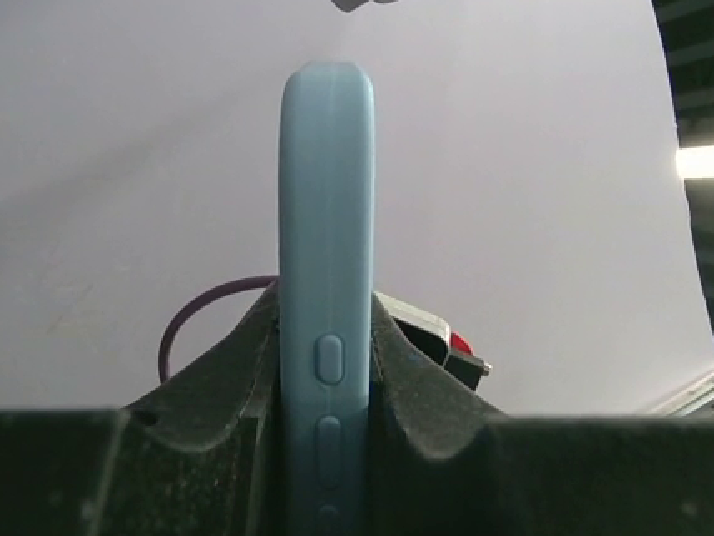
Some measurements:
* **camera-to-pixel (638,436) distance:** 35mm
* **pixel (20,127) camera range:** 611mm
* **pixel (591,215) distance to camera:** 798mm
